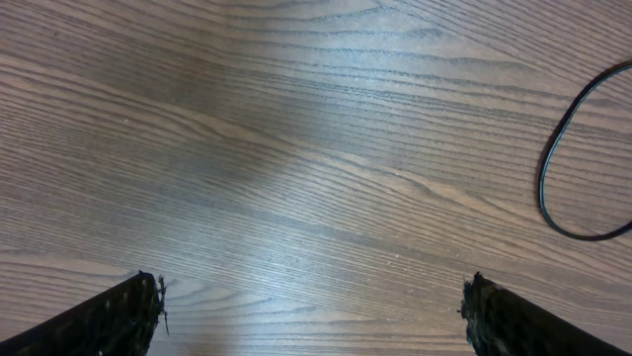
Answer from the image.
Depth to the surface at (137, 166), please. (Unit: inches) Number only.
10.5
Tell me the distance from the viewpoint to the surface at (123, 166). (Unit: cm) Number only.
26.6
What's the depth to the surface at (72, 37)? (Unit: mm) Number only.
231
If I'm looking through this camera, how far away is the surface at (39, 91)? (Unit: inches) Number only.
9.5
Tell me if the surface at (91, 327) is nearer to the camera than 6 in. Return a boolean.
true
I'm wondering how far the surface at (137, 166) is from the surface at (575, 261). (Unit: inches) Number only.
17.9
